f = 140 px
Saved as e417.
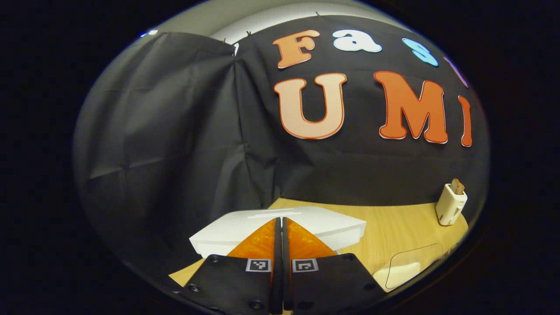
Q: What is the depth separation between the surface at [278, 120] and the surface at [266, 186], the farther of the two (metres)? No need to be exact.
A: 0.11
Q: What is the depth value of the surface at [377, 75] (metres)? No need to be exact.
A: 0.35
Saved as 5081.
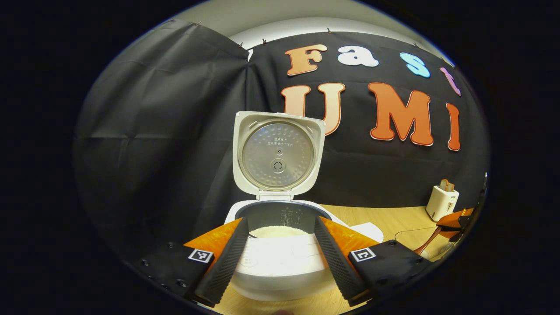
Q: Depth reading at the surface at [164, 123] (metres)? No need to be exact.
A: 0.43
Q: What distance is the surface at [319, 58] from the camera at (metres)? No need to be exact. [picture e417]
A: 0.47
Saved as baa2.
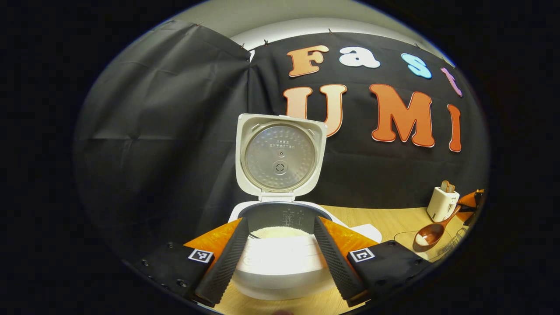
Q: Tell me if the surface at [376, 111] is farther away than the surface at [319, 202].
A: No.
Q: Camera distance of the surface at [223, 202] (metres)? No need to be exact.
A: 0.70
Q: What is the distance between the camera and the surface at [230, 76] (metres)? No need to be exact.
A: 0.77
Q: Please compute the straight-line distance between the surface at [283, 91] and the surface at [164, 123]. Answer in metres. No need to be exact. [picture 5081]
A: 0.66
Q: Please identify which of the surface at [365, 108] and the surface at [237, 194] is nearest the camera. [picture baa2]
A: surface at [365, 108]
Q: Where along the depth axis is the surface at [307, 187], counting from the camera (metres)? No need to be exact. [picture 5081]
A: 0.41
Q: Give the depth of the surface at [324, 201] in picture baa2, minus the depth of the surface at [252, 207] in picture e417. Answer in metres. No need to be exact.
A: -0.11
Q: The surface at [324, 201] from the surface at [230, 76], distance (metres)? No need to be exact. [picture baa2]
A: 1.07
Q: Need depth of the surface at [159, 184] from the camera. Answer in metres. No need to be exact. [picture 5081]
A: 0.43
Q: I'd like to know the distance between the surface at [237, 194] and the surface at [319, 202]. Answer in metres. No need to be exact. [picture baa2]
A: 0.47
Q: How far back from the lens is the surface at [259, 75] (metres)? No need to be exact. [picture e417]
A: 0.70
